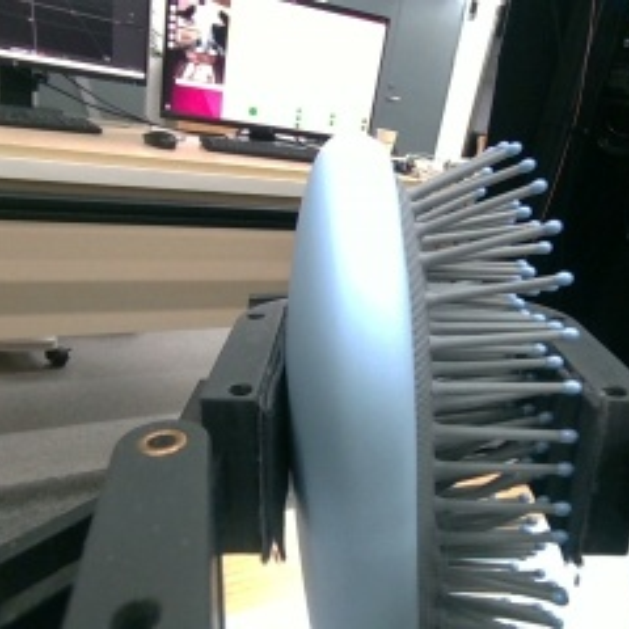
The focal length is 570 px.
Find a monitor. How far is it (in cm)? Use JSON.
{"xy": [273, 61], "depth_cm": 153.6}
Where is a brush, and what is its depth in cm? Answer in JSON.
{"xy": [412, 483], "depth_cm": 7.0}
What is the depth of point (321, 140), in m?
1.680
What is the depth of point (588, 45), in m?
1.192
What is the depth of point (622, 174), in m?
1.320
